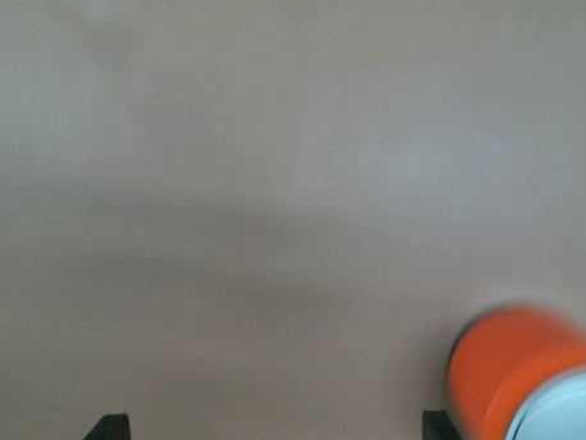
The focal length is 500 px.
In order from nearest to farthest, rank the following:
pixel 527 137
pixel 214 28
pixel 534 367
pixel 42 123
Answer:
pixel 534 367 → pixel 527 137 → pixel 214 28 → pixel 42 123

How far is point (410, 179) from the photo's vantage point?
1.996ft

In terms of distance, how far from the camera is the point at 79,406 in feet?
2.283

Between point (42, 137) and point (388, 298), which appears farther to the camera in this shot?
point (42, 137)

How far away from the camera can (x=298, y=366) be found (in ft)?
2.131

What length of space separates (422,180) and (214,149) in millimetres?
265

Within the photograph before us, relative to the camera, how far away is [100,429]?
13.7cm

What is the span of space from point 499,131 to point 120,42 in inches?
19.03

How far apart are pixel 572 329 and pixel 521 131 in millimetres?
238

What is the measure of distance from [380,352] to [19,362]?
505 mm

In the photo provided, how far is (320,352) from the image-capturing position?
644 mm

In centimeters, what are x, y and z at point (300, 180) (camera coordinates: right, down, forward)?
(0.9, -4.9, 62.6)

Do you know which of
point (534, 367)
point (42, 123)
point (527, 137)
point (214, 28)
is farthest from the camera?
point (42, 123)

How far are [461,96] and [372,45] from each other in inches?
4.83

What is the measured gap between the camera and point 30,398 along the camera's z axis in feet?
2.312

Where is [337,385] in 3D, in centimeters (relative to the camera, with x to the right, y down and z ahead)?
(5.9, 21.9, 64.5)

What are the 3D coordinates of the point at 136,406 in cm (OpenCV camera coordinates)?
(-21.8, 25.9, 68.5)

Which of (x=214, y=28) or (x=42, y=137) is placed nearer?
(x=214, y=28)

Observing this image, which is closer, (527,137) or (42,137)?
(527,137)

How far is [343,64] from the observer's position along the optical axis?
0.607 m

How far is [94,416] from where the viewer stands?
2.277 ft

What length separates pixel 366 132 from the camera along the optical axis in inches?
24.03

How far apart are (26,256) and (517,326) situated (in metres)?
0.633
